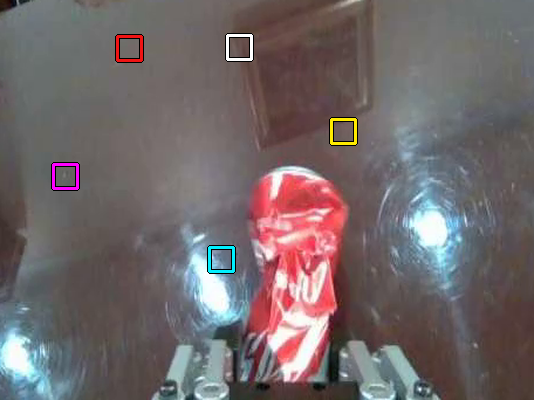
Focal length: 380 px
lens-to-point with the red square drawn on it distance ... 45.3 cm
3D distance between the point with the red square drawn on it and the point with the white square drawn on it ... 15.5 cm
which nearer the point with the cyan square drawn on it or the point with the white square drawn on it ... The point with the cyan square drawn on it
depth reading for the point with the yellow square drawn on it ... 28.7 cm
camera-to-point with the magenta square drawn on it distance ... 32.0 cm
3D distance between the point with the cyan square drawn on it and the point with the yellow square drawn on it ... 11.6 cm
